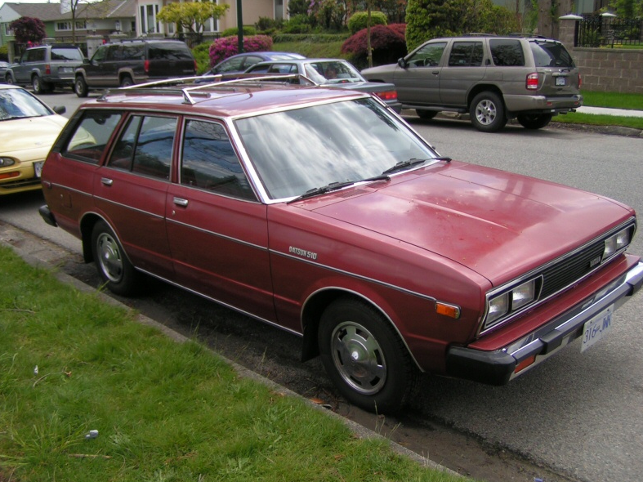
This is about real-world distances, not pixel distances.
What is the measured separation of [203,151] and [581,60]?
16.8 meters

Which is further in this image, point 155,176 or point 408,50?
point 408,50

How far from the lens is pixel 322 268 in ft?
12.3

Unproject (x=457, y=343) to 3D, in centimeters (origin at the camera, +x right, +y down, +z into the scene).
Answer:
(67, 50, 331)

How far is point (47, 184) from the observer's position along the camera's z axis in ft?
20.4

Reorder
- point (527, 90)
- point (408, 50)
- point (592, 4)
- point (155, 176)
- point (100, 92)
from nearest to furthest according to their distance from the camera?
point (155, 176) < point (527, 90) < point (408, 50) < point (100, 92) < point (592, 4)

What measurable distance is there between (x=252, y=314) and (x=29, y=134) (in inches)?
253

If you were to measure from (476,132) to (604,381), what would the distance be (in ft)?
33.6

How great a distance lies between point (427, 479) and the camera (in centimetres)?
299

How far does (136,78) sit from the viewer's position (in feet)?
75.9

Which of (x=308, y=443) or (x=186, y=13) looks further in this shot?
(x=186, y=13)

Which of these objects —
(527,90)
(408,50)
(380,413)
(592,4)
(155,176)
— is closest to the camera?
(380,413)

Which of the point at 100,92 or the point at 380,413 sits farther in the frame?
the point at 100,92

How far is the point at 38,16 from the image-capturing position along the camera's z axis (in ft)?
240

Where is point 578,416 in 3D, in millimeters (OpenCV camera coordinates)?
(1423, 969, 3755)

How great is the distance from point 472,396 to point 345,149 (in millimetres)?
1814

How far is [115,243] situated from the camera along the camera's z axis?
558 centimetres

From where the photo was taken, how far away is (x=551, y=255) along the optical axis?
3.54 m

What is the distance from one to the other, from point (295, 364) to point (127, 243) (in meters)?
1.76

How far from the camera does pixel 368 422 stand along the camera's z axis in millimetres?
3759

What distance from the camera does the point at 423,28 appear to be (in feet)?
68.1

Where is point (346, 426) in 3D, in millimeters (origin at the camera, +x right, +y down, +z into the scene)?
(128, 939, 3431)

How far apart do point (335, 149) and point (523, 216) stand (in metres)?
1.35
